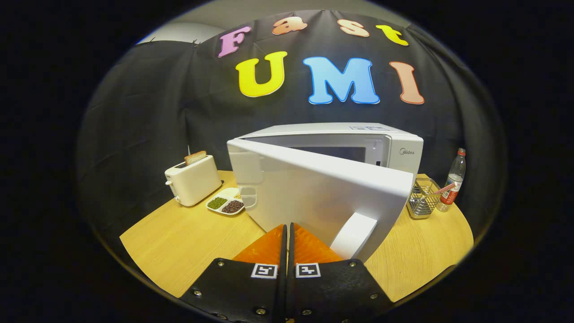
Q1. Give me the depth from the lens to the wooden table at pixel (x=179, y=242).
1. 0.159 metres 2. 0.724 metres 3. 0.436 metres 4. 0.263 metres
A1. 4.

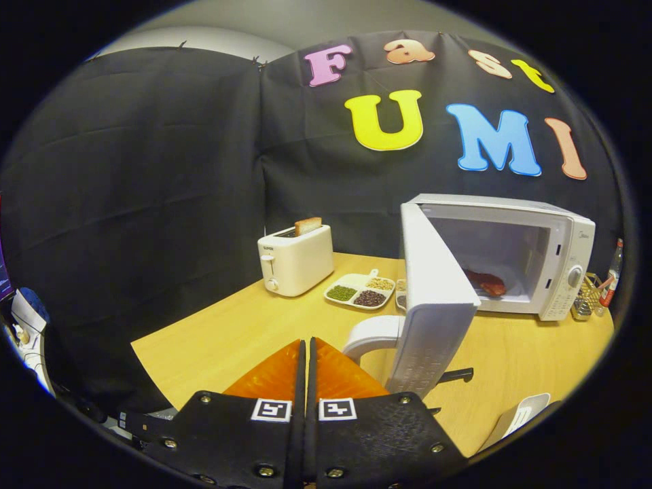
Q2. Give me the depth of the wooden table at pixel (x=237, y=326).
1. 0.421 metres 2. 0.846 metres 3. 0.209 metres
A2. 1.

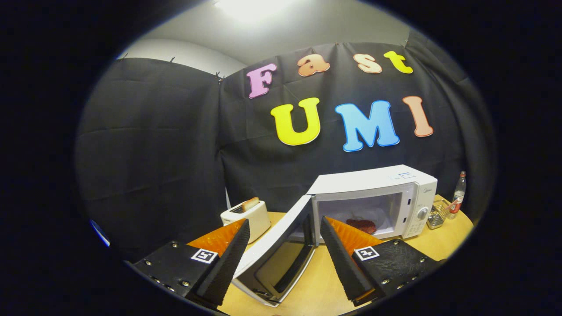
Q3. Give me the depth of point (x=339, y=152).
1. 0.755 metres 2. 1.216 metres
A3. 1.

